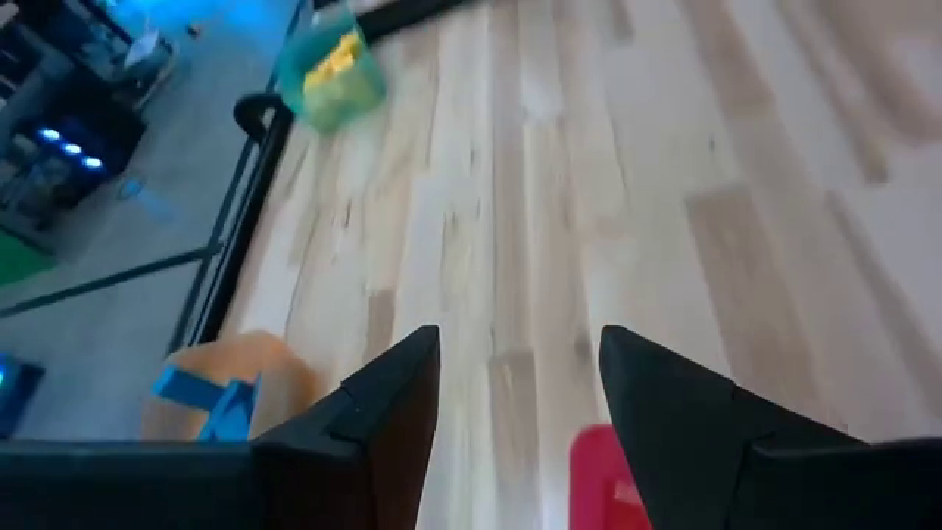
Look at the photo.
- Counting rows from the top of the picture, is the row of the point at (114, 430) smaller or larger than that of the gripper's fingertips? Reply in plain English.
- The row number is larger for the point at (114, 430).
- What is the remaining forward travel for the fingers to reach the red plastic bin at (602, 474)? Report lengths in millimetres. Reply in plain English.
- Along the tool axis, the red plastic bin at (602, 474) sits beyond the tool tip by 115 mm.
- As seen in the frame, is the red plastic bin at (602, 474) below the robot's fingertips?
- Yes.
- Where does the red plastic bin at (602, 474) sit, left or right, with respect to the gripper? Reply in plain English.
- From the hand's current position, the red plastic bin at (602, 474) is to the right.
